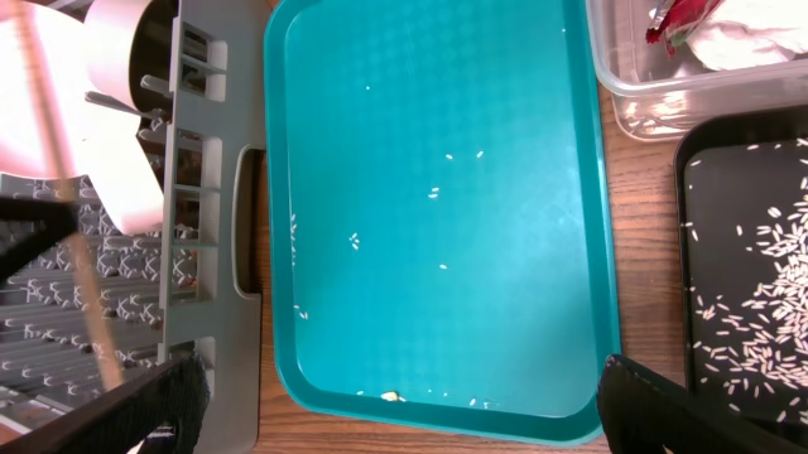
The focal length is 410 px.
lateral and vertical TCP move to the black tray at [778, 125] (centimetres; count right and down as positive): (21.6, -2.7)
forward TCP travel left to the black tray at [778, 125] (centimetres): 16.5
